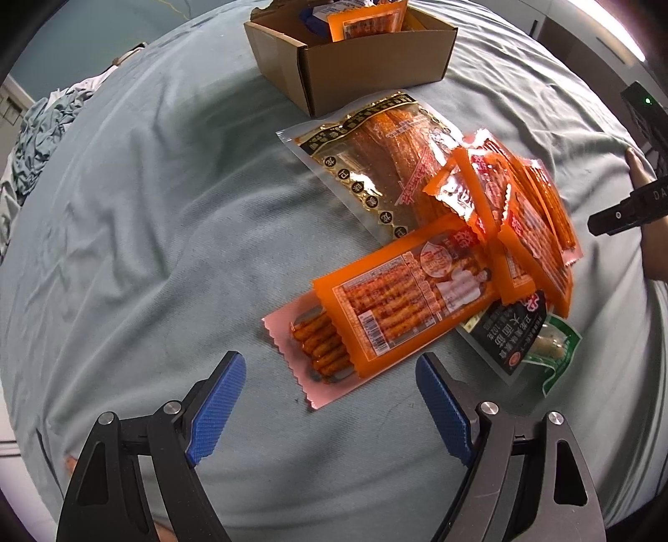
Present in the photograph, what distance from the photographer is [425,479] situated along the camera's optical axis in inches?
4.91

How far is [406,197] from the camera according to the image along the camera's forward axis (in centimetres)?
15.5

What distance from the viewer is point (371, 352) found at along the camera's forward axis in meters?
0.135

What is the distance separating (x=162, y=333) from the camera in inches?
6.15

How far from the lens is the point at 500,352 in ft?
0.445

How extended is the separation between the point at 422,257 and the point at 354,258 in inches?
1.67

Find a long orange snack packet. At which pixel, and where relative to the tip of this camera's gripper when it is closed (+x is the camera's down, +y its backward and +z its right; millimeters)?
(411, 291), offset (-30, -9, 45)

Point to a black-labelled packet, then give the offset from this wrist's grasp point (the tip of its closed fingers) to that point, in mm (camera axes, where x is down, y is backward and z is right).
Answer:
[507, 329], offset (-3, -8, 116)

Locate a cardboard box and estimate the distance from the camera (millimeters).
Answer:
(375, 71), 164 millimeters

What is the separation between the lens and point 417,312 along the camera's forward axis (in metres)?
0.138

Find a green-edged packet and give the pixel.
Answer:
(555,346)

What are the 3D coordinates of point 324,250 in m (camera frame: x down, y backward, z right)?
(-0.020, -0.162, -0.004)

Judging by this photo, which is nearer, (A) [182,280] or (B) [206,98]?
(A) [182,280]

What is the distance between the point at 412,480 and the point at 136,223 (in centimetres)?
30.0

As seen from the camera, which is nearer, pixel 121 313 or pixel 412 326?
pixel 412 326

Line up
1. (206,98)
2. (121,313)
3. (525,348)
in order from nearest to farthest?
(525,348) < (121,313) < (206,98)

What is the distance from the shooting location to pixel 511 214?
137 millimetres

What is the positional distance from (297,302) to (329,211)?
65 millimetres

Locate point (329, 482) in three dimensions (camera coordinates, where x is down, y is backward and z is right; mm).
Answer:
(130, -129, -2)

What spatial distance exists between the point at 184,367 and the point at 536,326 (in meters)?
0.246

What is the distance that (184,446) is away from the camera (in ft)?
0.176
